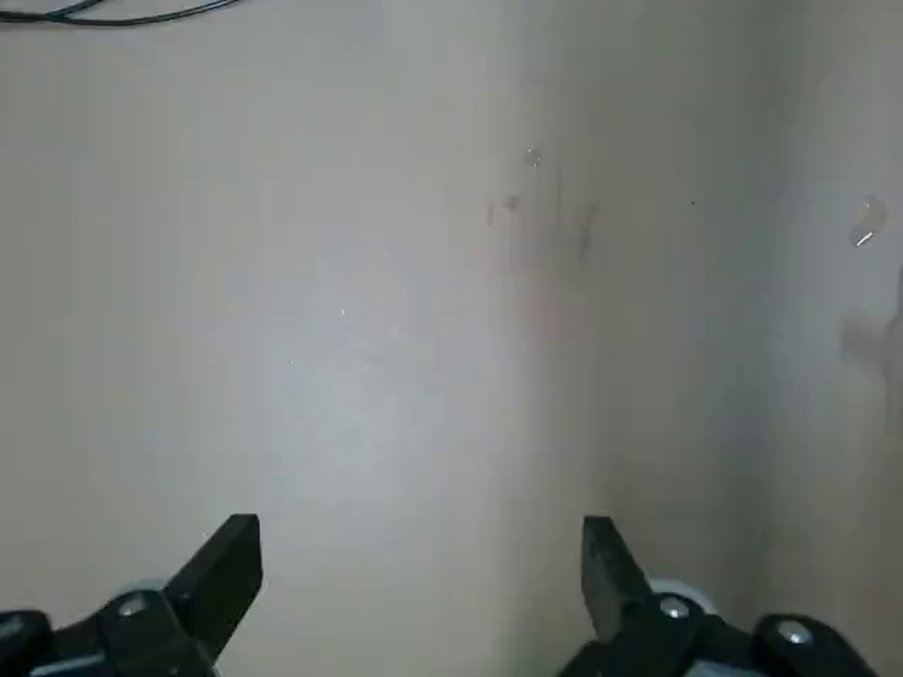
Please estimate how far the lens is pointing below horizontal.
around 81 degrees
